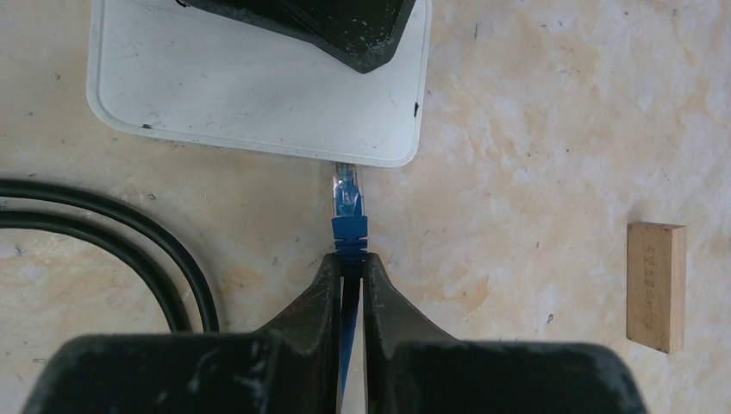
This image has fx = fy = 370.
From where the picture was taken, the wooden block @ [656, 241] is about 0.21 metres away.
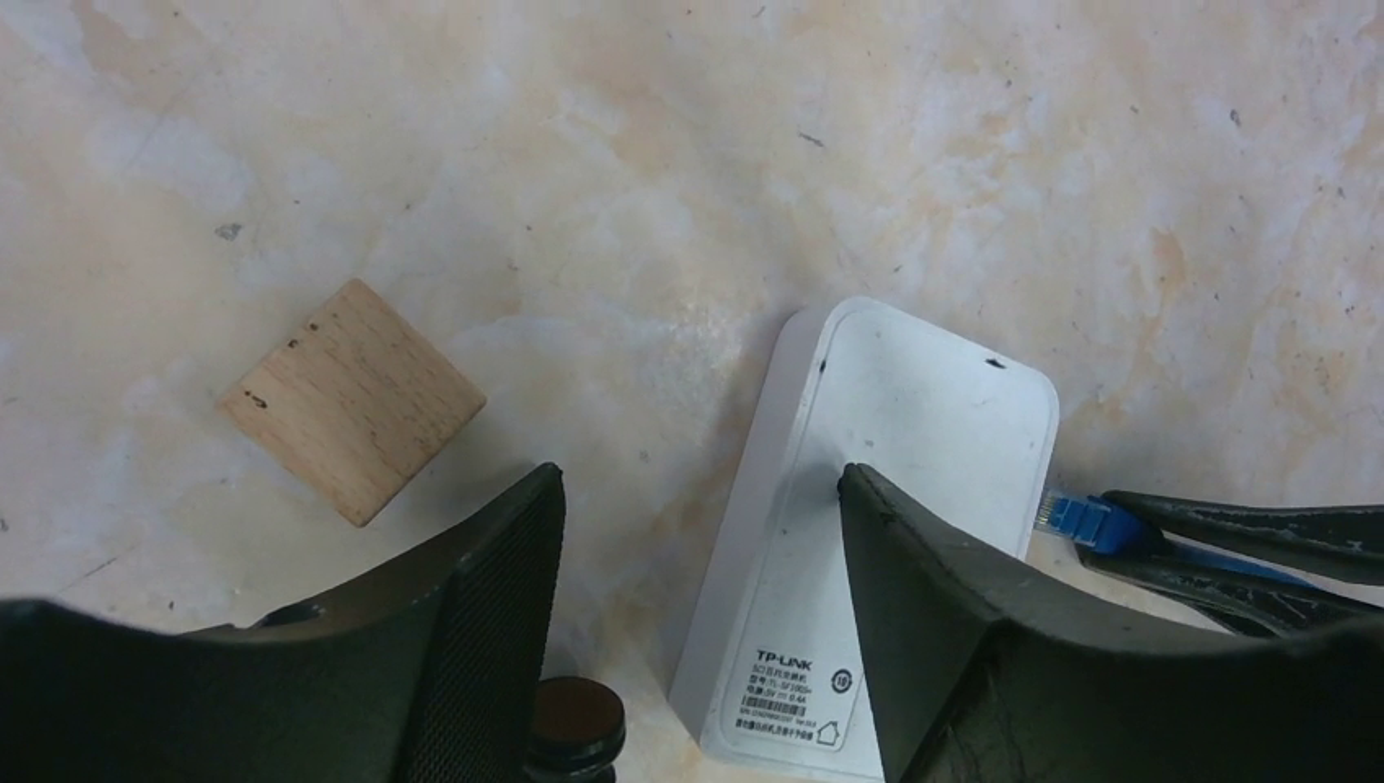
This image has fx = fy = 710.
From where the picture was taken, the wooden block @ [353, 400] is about 0.11 metres away.
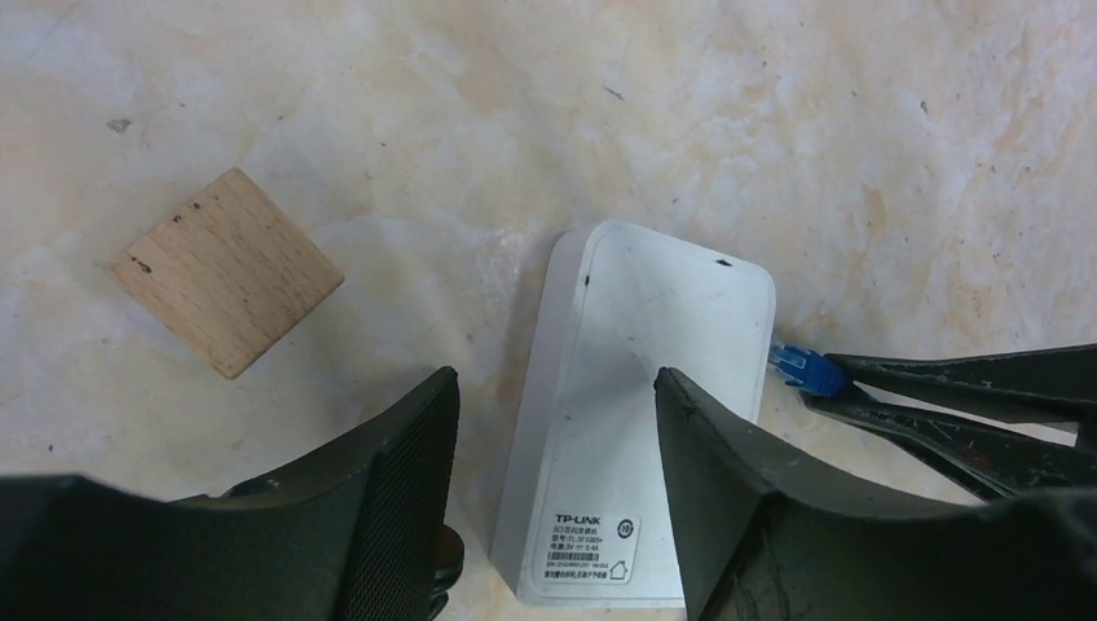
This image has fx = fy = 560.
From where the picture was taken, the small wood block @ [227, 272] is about 0.11 metres away.
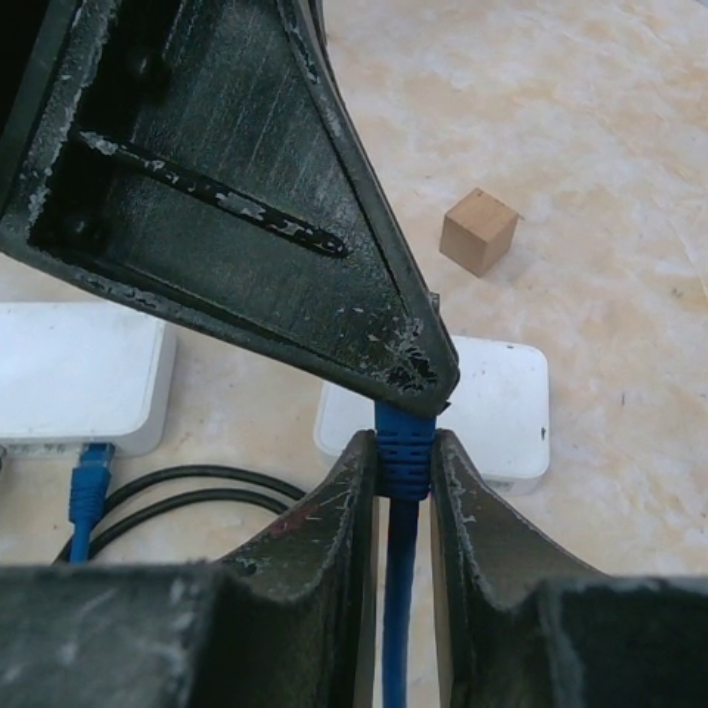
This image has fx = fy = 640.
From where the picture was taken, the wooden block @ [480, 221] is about 0.34 metres away.
